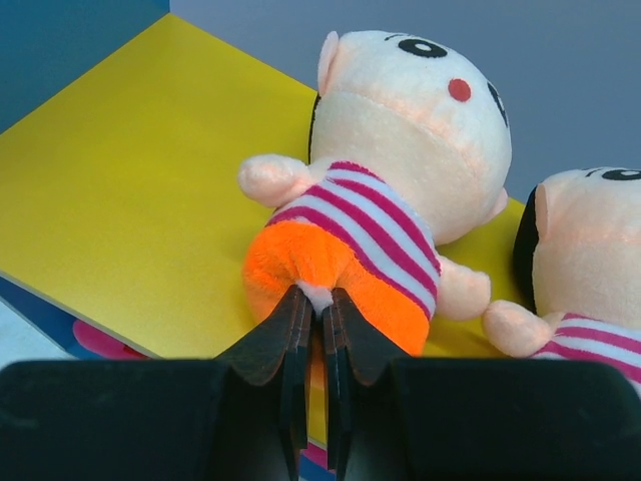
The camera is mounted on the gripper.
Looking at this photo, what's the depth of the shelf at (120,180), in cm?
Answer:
20.4 cm
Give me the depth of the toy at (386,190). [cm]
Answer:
15.5 cm
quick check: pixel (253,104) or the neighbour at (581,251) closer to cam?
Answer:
the neighbour at (581,251)
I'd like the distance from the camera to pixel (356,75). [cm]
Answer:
16.7 cm
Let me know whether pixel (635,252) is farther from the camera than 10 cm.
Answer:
yes
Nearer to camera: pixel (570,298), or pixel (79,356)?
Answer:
pixel (570,298)
